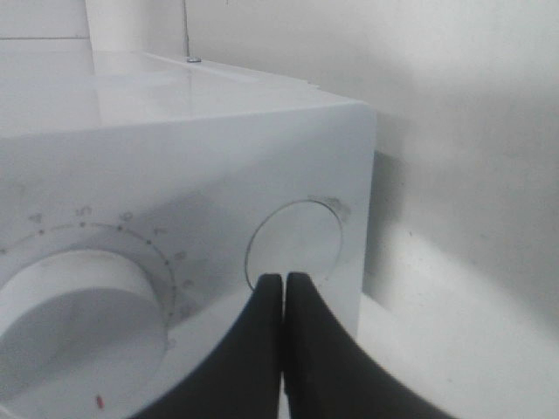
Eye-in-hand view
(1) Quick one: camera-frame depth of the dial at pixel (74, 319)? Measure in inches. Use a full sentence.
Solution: The range from the camera to the dial at pixel (74, 319) is 3.7 inches.
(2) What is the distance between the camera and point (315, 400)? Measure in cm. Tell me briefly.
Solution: Point (315, 400) lies at roughly 6.4 centimeters from the camera.
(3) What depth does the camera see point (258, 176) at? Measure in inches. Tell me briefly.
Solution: Measured from the camera, point (258, 176) is 4.8 inches away.
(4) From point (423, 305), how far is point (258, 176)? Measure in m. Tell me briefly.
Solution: The distance of point (423, 305) from point (258, 176) is about 0.081 meters.
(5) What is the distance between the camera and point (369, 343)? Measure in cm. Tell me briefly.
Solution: Along the camera's viewing axis, point (369, 343) is 18.8 centimeters out.
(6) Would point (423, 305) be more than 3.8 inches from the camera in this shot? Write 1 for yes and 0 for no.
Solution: 1
